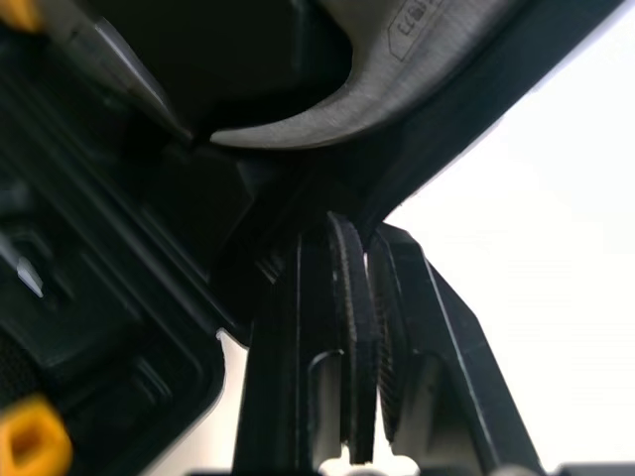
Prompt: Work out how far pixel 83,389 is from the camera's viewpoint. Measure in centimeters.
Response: That's 11.1 centimeters.

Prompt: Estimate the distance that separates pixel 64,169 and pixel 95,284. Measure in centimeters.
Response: Looks like 4.4 centimeters.

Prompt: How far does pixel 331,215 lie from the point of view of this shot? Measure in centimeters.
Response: Its depth is about 7.7 centimeters.

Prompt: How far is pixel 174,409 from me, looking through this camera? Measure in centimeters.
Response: Its depth is about 11.9 centimeters.

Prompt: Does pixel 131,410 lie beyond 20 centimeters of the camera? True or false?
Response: false

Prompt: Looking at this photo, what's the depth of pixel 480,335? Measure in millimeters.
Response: Its depth is about 63 millimeters.

